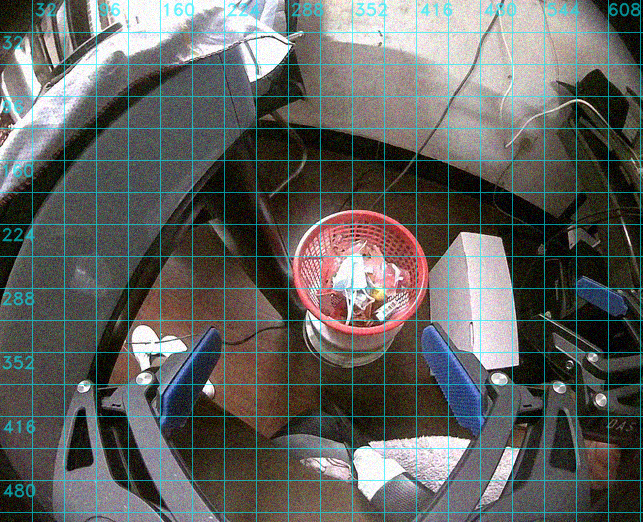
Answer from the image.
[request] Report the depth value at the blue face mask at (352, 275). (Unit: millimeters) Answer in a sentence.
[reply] Relative to the camera, the blue face mask at (352, 275) sits at a depth of 398 millimetres.
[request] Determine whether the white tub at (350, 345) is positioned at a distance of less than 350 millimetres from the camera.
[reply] no
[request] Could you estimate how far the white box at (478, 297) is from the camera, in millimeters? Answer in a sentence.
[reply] The white box at (478, 297) has a depth from the camera of 486 millimetres.
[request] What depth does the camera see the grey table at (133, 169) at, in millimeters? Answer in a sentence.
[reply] Relative to the camera, the grey table at (133, 169) sits at a depth of 101 millimetres.
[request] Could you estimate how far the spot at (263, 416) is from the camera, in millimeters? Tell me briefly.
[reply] The depth of the spot at (263, 416) is 631 millimetres.
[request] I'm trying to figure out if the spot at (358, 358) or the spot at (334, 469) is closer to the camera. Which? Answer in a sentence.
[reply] Out of the spot at (358, 358) and the spot at (334, 469), closest to the camera is the spot at (334, 469).
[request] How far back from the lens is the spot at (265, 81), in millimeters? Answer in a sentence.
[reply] The camera's distance to the spot at (265, 81) comes out to 559 millimetres.
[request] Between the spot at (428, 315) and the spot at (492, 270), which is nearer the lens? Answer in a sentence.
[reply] When the spot at (492, 270) and the spot at (428, 315) are compared by distance to the camera, the closer is the spot at (492, 270).
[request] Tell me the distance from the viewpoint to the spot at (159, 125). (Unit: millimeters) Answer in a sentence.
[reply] The image puts the spot at (159, 125) at a depth of 105 millimetres.
